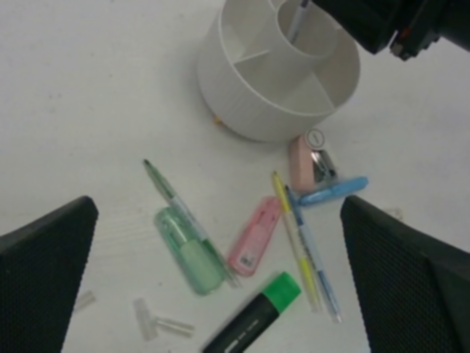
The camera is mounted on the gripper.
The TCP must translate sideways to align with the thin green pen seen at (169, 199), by 5.3cm left.
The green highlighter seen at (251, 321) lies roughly 24.6cm from the fingertips.
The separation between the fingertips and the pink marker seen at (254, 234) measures 25.3cm.
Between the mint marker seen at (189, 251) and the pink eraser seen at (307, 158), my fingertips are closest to the mint marker.
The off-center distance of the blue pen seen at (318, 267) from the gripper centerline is 9.3cm right.
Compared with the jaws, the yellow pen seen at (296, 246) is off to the right.
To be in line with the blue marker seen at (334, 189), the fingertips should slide 11.3cm right.
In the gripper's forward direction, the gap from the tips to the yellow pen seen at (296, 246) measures 13.0cm.
